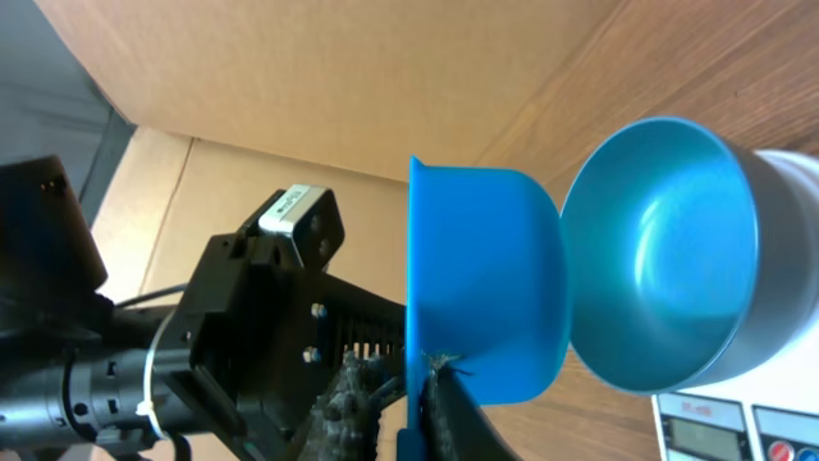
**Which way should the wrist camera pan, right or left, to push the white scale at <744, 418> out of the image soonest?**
left

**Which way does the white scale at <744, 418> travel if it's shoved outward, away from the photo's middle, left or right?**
right

